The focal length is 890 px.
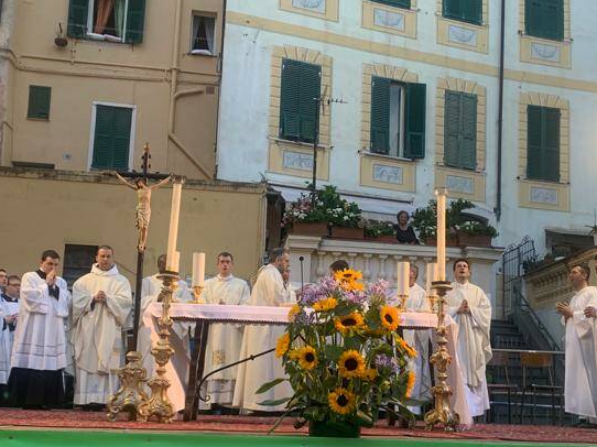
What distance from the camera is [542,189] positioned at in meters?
22.4

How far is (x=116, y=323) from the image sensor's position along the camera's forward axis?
11602 millimetres

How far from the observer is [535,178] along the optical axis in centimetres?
2240

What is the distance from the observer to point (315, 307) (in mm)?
4896

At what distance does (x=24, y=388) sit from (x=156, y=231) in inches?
260

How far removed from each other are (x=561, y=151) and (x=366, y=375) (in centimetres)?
1939

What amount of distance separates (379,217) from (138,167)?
624 cm

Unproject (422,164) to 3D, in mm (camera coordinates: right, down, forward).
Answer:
(3010, -1422, 21618)

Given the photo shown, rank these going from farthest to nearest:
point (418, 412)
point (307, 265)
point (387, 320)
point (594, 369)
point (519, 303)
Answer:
point (519, 303) > point (307, 265) > point (594, 369) > point (418, 412) > point (387, 320)

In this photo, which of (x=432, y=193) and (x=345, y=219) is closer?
(x=345, y=219)

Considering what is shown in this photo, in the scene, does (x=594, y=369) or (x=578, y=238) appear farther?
(x=578, y=238)

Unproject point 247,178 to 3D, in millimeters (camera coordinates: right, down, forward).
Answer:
(-1127, -980, 20003)

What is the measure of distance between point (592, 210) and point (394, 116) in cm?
566

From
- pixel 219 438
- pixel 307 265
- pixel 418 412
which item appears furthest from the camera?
pixel 307 265

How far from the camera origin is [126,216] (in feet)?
58.6

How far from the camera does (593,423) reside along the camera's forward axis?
11.8 meters

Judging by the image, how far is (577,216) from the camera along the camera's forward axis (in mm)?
22437

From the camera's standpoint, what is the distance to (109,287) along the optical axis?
11.6 meters

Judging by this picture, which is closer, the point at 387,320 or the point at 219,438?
the point at 219,438

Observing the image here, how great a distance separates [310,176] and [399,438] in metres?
16.5

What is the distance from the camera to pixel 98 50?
897 inches

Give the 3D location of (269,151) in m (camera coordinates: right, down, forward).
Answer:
(-0.65, -1.62, 20.38)

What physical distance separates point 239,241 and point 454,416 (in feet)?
35.0
